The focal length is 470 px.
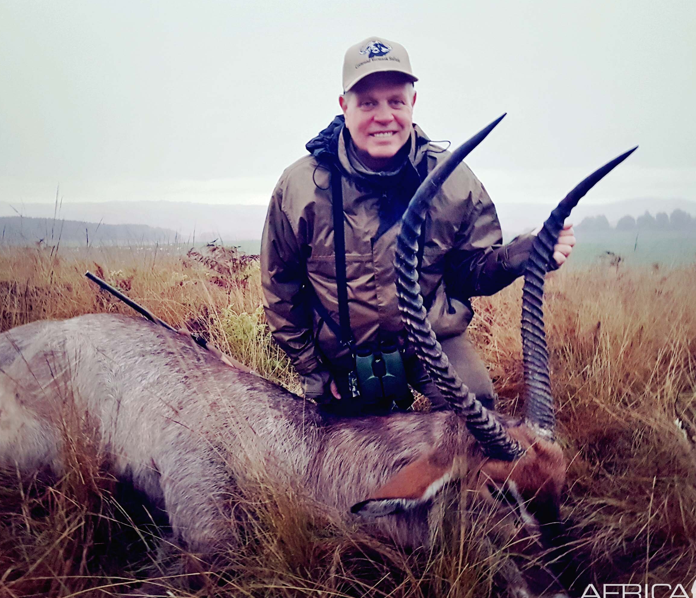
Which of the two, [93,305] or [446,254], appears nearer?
[446,254]

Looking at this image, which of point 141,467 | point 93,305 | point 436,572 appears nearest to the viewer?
point 436,572

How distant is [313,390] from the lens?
285cm

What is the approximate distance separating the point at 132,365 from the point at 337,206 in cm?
149

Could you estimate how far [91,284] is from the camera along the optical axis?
300cm

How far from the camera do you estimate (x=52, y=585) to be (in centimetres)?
192

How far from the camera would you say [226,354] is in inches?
126

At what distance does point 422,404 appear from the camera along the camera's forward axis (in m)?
3.19

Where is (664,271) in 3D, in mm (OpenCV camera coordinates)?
(1783, -156, 2635)

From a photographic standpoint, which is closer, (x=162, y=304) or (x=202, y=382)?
(x=202, y=382)

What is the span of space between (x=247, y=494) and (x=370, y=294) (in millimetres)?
1119

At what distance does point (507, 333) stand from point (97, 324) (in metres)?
2.58

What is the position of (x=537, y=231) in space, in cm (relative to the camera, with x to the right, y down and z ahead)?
(93, -33, 230)

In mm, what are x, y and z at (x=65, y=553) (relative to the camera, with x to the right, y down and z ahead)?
(-1229, 1110, 2071)

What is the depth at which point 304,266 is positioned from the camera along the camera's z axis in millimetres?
2647

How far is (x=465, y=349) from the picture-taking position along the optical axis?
9.03ft

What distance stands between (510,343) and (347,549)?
67.6 inches

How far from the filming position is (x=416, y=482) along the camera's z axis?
1.87 m

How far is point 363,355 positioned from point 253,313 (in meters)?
1.16

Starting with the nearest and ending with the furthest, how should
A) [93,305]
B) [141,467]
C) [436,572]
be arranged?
[436,572]
[141,467]
[93,305]

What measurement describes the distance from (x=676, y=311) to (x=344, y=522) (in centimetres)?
217

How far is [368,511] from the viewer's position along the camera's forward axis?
1.76 m

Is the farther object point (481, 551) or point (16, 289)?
point (16, 289)
